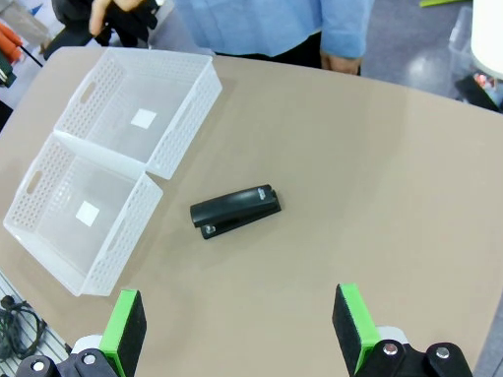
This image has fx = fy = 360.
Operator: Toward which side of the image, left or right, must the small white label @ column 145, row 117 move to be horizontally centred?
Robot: right
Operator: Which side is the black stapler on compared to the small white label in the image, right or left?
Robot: right
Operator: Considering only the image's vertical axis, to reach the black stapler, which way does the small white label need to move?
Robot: down
